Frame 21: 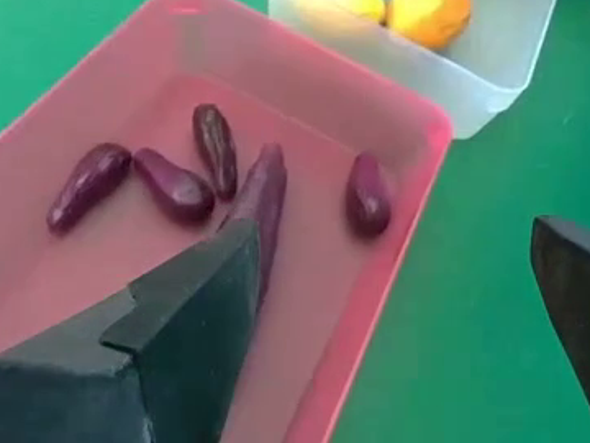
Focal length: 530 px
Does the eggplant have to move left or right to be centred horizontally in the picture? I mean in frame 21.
right

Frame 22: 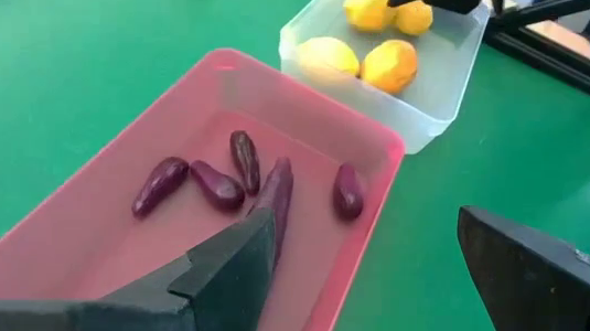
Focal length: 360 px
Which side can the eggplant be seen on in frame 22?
left

